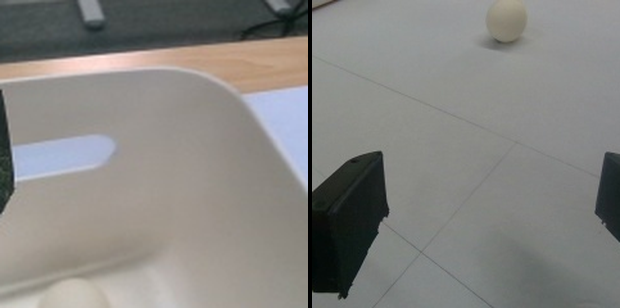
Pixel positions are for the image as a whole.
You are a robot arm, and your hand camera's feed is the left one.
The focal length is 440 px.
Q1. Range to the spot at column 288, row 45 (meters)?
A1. Depth: 0.521 m.

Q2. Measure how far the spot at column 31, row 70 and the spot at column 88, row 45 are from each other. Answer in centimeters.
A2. roughly 115.5 cm

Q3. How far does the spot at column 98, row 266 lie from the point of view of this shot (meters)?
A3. The depth is 0.282 m.

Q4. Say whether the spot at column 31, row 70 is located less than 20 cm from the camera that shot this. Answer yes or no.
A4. No

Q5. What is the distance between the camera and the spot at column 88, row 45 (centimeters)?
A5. It's roughly 152.1 cm from the lens.

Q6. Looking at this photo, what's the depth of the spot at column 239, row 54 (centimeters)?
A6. 49.6 cm, roughly.

